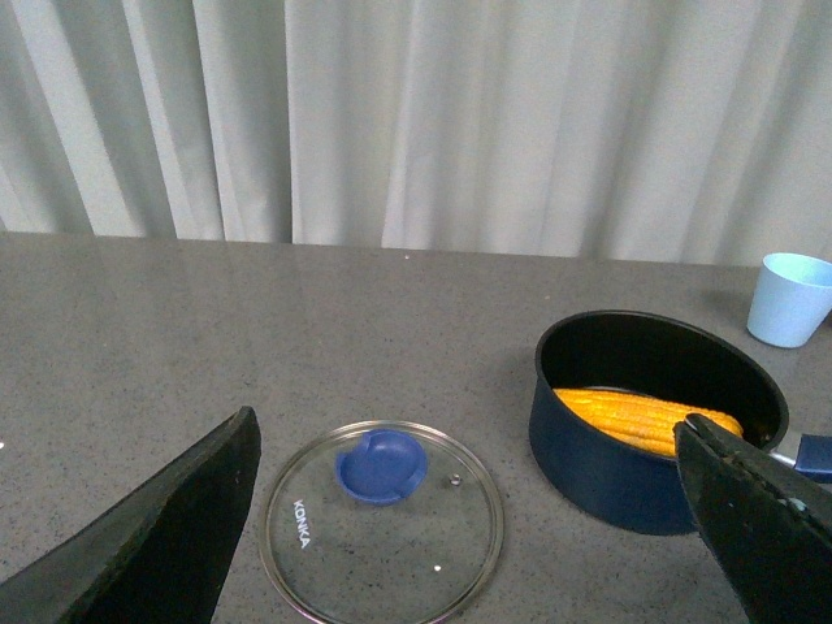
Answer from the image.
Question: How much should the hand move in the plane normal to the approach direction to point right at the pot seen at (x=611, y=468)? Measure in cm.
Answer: Right: 11.6 centimetres and down: 17.6 centimetres

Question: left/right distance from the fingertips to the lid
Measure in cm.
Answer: Left: 3.1 centimetres

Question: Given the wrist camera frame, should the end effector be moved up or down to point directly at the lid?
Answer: Down

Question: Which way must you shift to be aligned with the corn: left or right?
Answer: Right

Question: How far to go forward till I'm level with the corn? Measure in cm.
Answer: 21.0 centimetres

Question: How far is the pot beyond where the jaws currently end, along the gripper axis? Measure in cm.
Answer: 15.9 centimetres

